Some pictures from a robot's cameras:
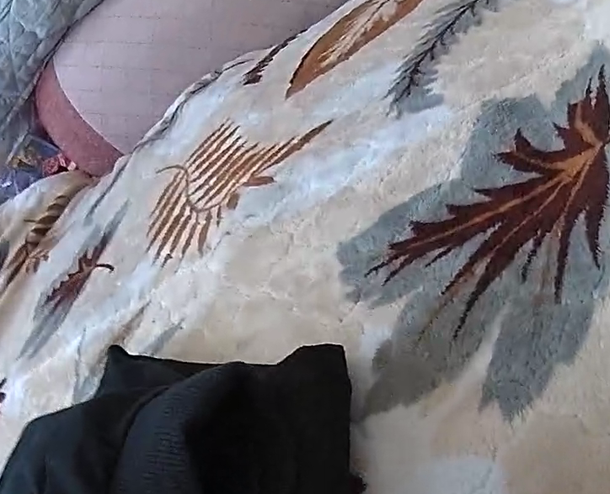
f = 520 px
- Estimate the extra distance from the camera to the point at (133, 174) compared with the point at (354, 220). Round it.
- 10 inches.
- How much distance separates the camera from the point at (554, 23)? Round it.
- I'd estimate 9 inches.
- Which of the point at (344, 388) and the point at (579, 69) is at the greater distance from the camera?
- Farther: the point at (579, 69)
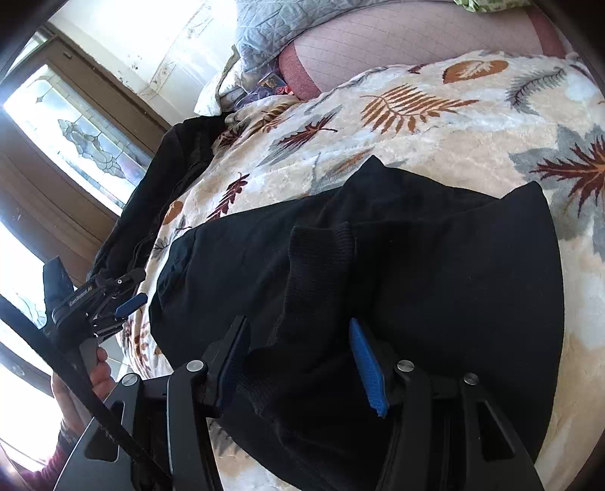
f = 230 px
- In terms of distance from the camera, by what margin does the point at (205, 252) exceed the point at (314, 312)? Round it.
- About 5 inches.
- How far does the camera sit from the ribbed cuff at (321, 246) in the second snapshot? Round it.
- That's 5 inches.
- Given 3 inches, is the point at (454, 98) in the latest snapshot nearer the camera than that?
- No.
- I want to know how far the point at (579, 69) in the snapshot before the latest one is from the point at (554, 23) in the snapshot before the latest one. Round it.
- Around 2 inches, point to point.
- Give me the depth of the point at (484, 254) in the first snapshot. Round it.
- About 7 inches.
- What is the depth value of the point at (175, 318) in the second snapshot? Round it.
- Roughly 9 inches from the viewpoint.
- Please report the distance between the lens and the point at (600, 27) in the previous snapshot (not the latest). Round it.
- About 8 inches from the camera.
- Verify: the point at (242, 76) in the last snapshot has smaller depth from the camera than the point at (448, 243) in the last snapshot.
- No.
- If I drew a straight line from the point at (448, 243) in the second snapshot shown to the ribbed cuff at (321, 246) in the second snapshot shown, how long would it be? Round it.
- roughly 3 inches
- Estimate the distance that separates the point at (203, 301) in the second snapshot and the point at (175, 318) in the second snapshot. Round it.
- About 2 inches.
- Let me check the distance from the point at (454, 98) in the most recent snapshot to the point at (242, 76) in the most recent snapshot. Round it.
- Around 24 inches, point to point.
